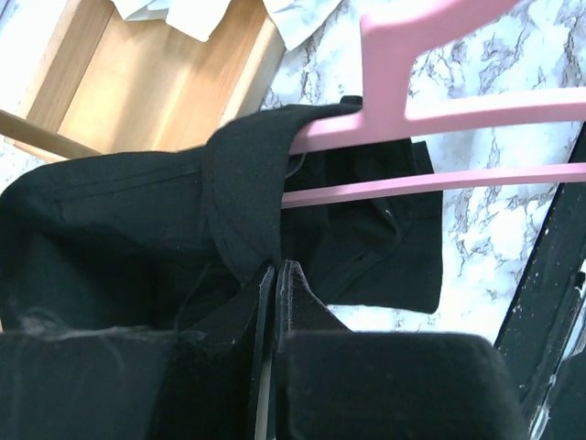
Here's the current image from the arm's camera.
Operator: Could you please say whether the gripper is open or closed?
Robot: It looks closed, or nearly so.
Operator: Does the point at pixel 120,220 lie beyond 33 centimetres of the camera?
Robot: No
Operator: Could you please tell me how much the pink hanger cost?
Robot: I'm sorry, but the photo can't show what the pink hanger cost.
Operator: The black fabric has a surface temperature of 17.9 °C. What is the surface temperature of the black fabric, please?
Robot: It is 17.9 °C.
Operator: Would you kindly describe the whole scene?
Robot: A piece of black fabric is draped over a pink hanger above a white and grey marble-patterned surface. A wooden tray or box with some white material at its edge is at the upper left. Dark gripper fingers reach in from the bottom of the view.
